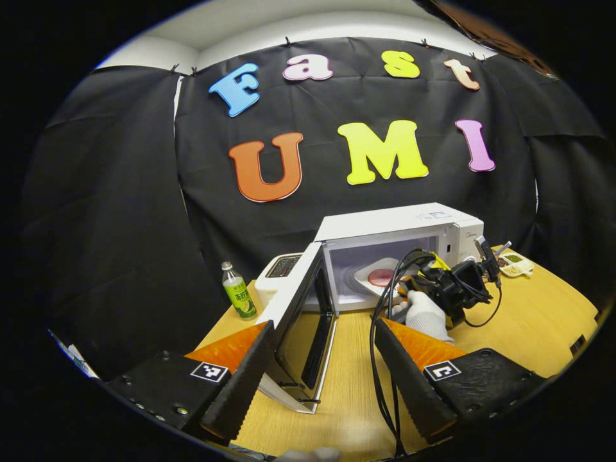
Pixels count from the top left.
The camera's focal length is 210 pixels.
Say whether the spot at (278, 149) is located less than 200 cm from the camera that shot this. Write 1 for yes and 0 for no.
1
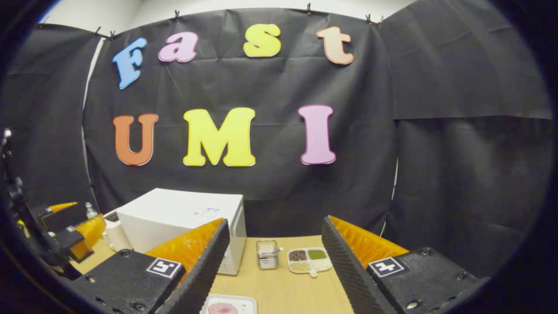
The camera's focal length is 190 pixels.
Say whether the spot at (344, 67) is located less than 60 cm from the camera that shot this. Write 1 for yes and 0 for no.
0
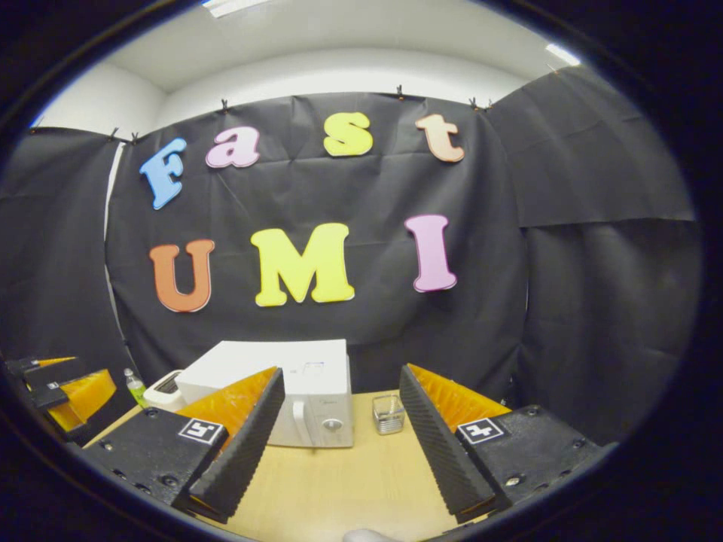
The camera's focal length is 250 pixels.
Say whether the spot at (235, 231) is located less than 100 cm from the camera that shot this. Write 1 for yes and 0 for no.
1
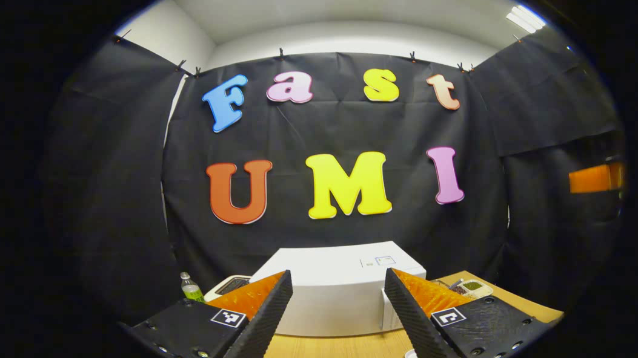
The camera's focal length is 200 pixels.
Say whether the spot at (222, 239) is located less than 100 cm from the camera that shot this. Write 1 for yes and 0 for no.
1
